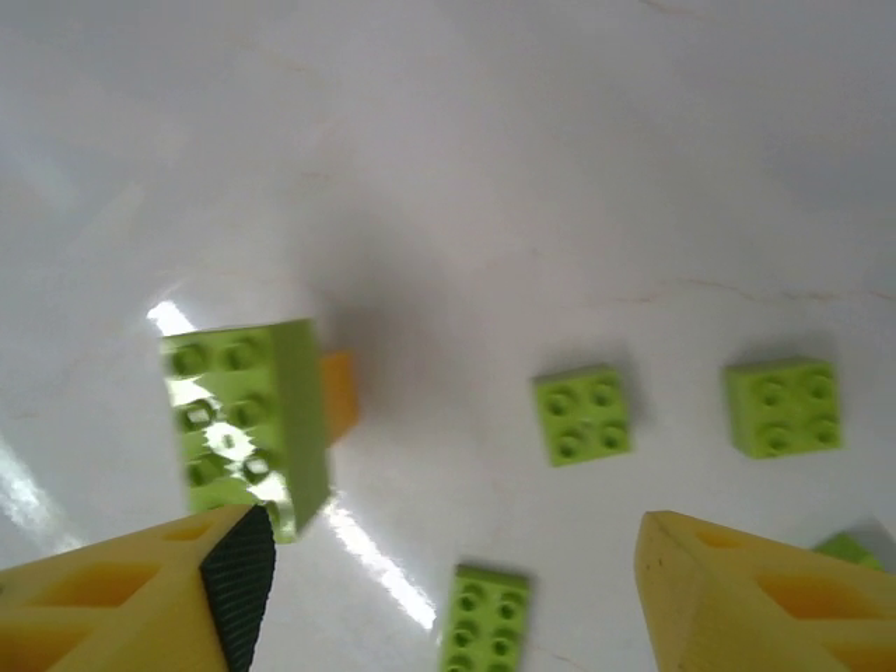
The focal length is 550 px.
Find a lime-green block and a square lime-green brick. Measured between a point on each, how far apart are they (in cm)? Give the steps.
Lime-green block: at (245, 420), depth ≈ 15.3 cm
Square lime-green brick: at (581, 415), depth ≈ 20.1 cm
Offset in the image plane ≈ 10.6 cm
Depth offset = 20.1 − 15.3 = 4.8 cm
Straight-line distance = √(offset in the image plane² + depth offset²) = √(10.6² + 4.8²) = 11.6 cm
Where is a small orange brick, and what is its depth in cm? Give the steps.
Position in the image: (336, 395)
Opposite edges: (335, 352), (345, 434)
Size in pixels = √((345 − 335)² + (434 − 352)²) = 83 px
Real size ≈ 3.3 cm
Depth = focal length × real size / size in pixels = 550 × 3.3 / 83 = 21.9 cm
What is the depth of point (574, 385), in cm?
20.2
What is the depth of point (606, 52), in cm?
20.7
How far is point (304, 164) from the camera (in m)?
0.223
